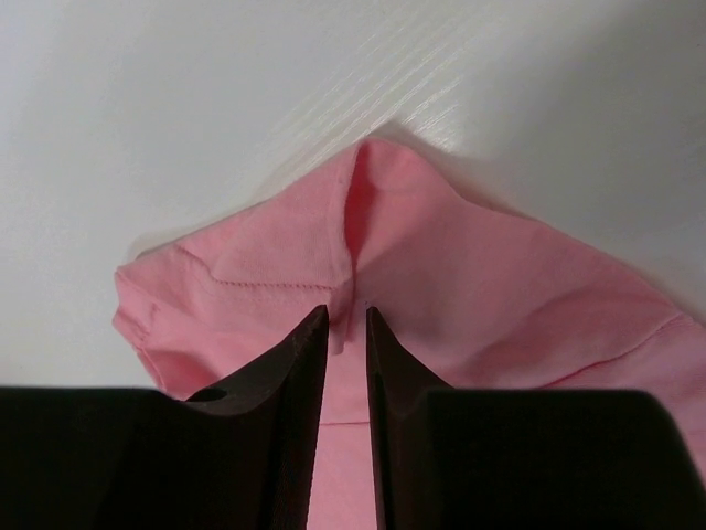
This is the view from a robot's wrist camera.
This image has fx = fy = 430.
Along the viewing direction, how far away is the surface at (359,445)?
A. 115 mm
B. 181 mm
B.
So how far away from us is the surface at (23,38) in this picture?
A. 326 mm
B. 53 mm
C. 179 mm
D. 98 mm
C.
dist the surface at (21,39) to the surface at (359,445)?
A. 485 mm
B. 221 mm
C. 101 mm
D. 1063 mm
B.
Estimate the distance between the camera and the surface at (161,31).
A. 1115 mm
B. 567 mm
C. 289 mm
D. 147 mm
D.
